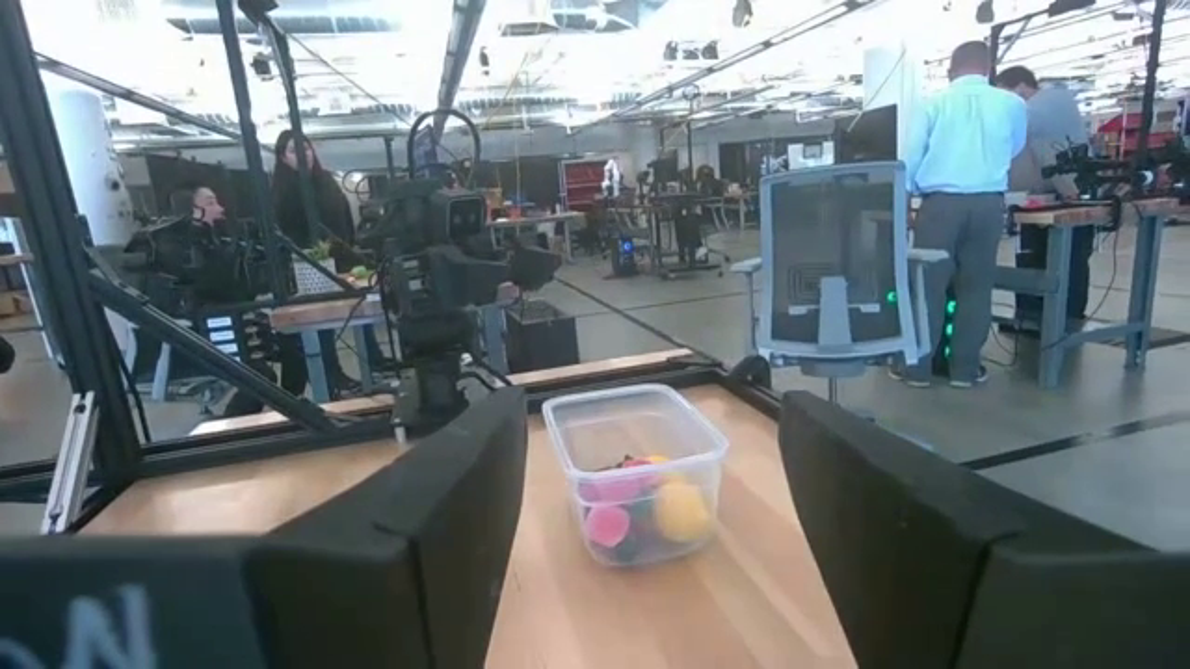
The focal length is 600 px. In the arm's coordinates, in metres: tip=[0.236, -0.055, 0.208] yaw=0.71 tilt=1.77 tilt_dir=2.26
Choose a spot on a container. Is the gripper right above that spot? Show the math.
Container: pixel (634, 530)
Spot straight below the gripper: below the image
Gap right in the image ≈ 0.004 m
Gap up in the image ≈ 0.297 m
Image right, in the arm's axes = (cos(yaw), sin(yaw)) = (cos(0.71), sin(0.71)) = (0.758, 0.652)
Image up, in the arm's axes = (-sin(yaw), cos(yaw)) = (-0.652, 0.758)
Move = gap right × image right + gap up × image up = 0.004 × (0.758, 0.652) + 0.297 × (-0.652, 0.758) = (-0.191, 0.228) m
Target = tip + move = (0.236, -0.055) + (-0.191, 0.228) = (0.045, 0.173) m
Length of the move = √((-0.191)² + 0.228²) = 0.297 m
Lined up (within 0.02 m)? 0.297 ≥ 0.02, so no
